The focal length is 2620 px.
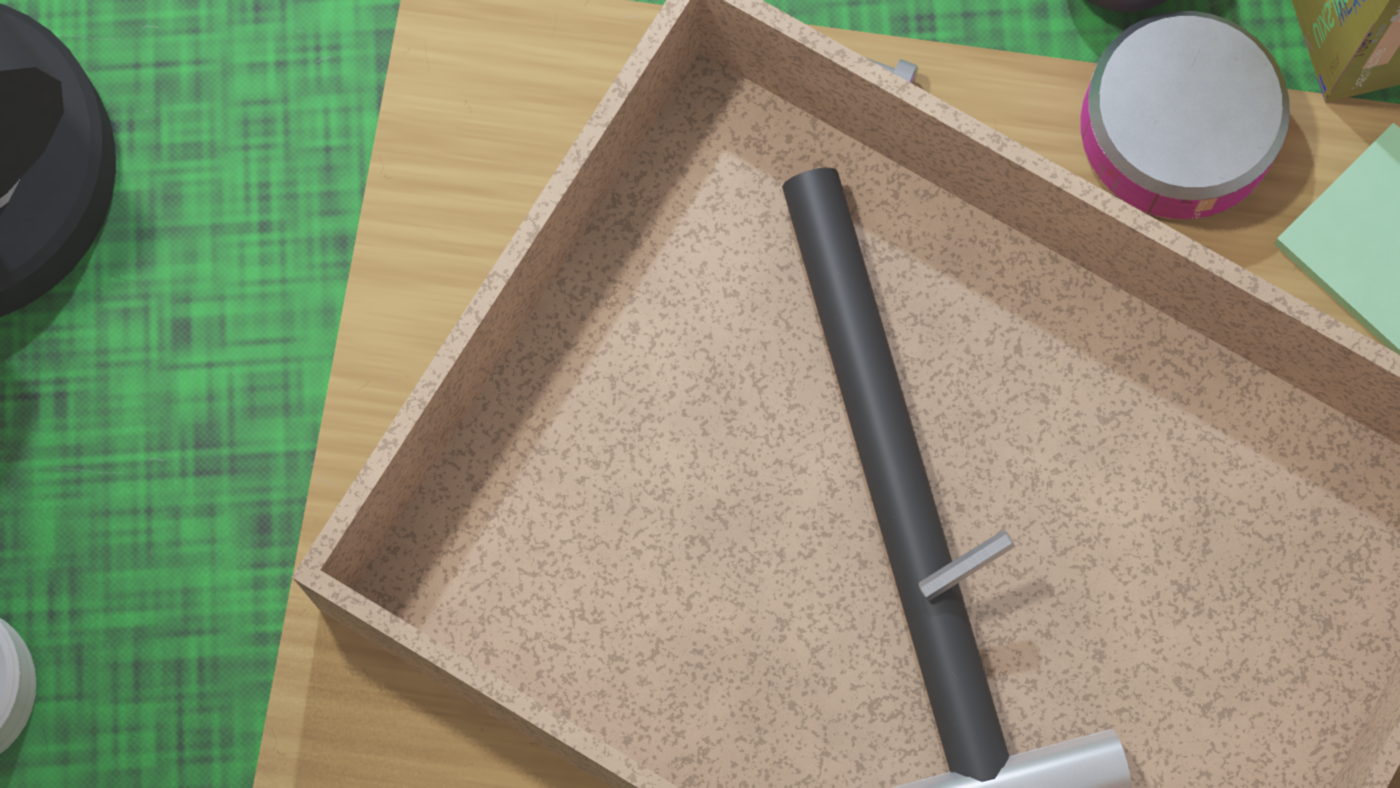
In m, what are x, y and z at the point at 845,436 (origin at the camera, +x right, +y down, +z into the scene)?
(0.061, 0.018, 1.101)

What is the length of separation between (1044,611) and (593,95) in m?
0.30

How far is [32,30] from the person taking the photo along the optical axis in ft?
3.66

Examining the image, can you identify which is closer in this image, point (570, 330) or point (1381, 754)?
point (1381, 754)

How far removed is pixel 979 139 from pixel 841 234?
0.249 ft

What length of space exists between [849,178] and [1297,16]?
8.32 inches

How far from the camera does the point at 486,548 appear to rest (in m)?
1.09

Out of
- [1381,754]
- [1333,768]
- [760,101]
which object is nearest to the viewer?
[1381,754]

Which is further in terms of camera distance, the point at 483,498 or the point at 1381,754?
the point at 483,498

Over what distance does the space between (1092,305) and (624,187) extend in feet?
0.68

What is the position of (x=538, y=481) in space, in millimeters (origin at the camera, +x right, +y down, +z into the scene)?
(-68, 37, 1097)

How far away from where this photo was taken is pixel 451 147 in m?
1.14

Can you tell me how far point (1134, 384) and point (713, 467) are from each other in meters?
0.18

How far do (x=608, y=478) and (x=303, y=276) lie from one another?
15.9 centimetres

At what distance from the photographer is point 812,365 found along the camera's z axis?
110.9cm

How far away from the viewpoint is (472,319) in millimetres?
1040

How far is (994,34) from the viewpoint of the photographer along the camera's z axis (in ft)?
3.77

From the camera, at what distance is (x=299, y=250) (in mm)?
1127

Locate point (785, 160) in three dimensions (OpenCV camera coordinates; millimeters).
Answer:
(37, -101, 1132)

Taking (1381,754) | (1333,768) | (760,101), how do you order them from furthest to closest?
(760,101)
(1333,768)
(1381,754)

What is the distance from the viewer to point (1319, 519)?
109.1cm

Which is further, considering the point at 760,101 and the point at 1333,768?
the point at 760,101

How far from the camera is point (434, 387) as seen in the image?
3.388 feet
